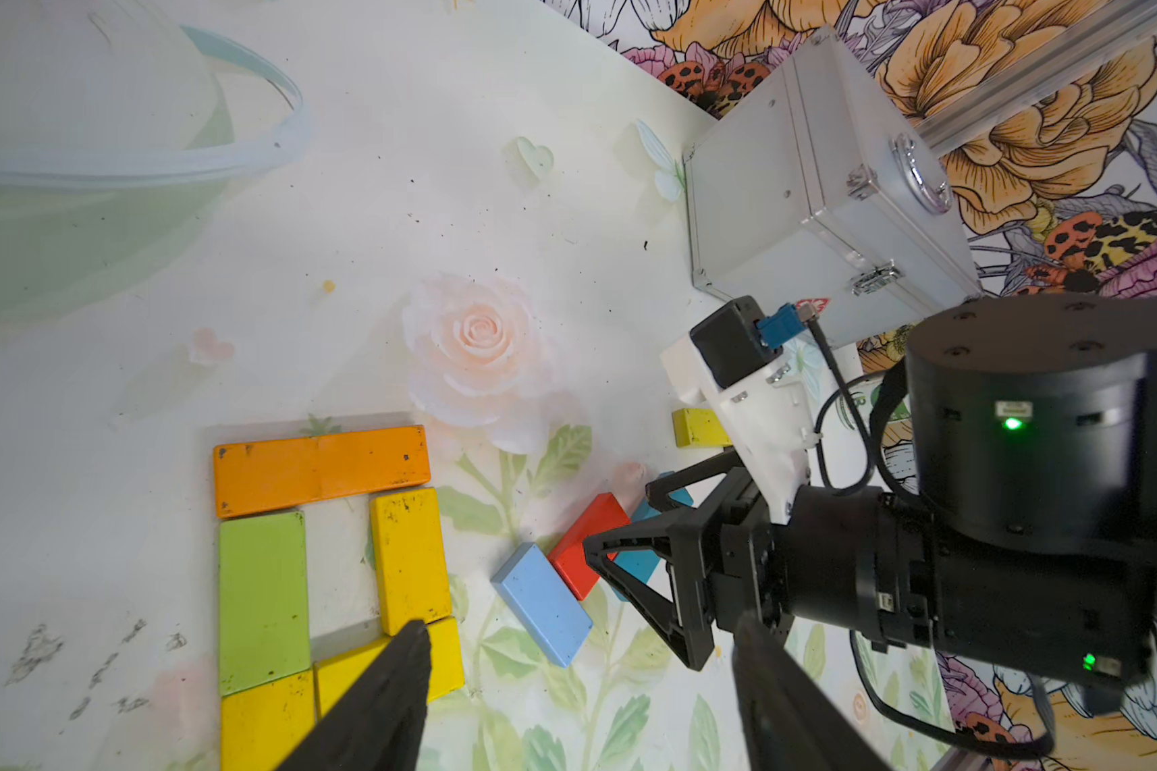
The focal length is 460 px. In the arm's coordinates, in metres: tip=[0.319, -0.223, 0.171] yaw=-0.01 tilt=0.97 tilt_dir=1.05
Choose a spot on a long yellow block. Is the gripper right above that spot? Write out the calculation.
Long yellow block: pixel (338, 670)
Going straight down, the gripper lands at: (401, 598)
Gap right in the picture ≈ -0.023 m
Gap up in the picture ≈ -0.025 m
Picture right, in the arm's axes = (cos(yaw), sin(yaw)) = (cos(-0.01), sin(-0.01)) = (1.000, -0.010)
Picture up, in the arm's axes = (-sin(yaw), cos(yaw)) = (0.010, 1.000)
Move = gap right * picture right + gap up * picture up = -0.023 * (1.000, -0.010) + (-0.025) * (0.010, 1.000) = (-0.023, -0.025) m
Goal = tip + move = (0.319, -0.223) + (-0.023, -0.025) = (0.296, -0.248) m
Length of the move = sqrt((-0.023)^2 + (-0.025)^2) = 0.034 m
Lined up (within 0.02 m)? 0.034 >= 0.02, so no
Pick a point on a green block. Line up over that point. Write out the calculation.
Green block: pixel (261, 544)
Going straight down, the gripper lands at: (401, 598)
Gap right in the picture ≈ -0.058 m
Gap up in the picture ≈ 0.021 m
Picture right, in the arm's axes = (cos(yaw), sin(yaw)) = (cos(-0.01), sin(-0.01)) = (1.000, -0.010)
Picture up, in the arm's axes = (-sin(yaw), cos(yaw)) = (0.010, 1.000)
Move = gap right * picture right + gap up * picture up = -0.058 * (1.000, -0.010) + 0.021 * (0.010, 1.000) = (-0.058, 0.022) m
Goal = tip + move = (0.319, -0.223) + (-0.058, 0.022) = (0.261, -0.201) m
Length of the move = sqrt((-0.058)^2 + 0.022^2) = 0.062 m
Lined up before the move (within 0.02 m)? 0.062 >= 0.02, so no
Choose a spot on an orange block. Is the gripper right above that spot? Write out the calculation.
Orange block: pixel (279, 474)
Going straight down, the gripper lands at: (401, 598)
Gap right in the picture ≈ -0.056 m
Gap up in the picture ≈ 0.049 m
Picture right, in the arm's axes = (cos(yaw), sin(yaw)) = (cos(-0.01), sin(-0.01)) = (1.000, -0.010)
Picture up, in the arm's axes = (-sin(yaw), cos(yaw)) = (0.010, 1.000)
Move = gap right * picture right + gap up * picture up = -0.056 * (1.000, -0.010) + 0.049 * (0.010, 1.000) = (-0.056, 0.050) m
Goal = tip + move = (0.319, -0.223) + (-0.056, 0.050) = (0.263, -0.173) m
Length of the move = sqrt((-0.056)^2 + 0.050^2) = 0.075 m
Lined up (within 0.02 m)? 0.075 >= 0.02, so no
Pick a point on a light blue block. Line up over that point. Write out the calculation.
Light blue block: pixel (531, 589)
Going straight down, the gripper lands at: (401, 598)
Gap right in the picture ≈ 0.067 m
Gap up in the picture ≈ 0.001 m
Picture right, in the arm's axes = (cos(yaw), sin(yaw)) = (cos(-0.01), sin(-0.01)) = (1.000, -0.010)
Picture up, in the arm's axes = (-sin(yaw), cos(yaw)) = (0.010, 1.000)
Move = gap right * picture right + gap up * picture up = 0.067 * (1.000, -0.010) + 0.001 * (0.010, 1.000) = (0.067, 0.000) m
Goal = tip + move = (0.319, -0.223) + (0.067, 0.000) = (0.386, -0.223) m
Length of the move = sqrt(0.067^2 + 0.000^2) = 0.067 m
Lined up before the move (within 0.02 m)? 0.067 >= 0.02, so no
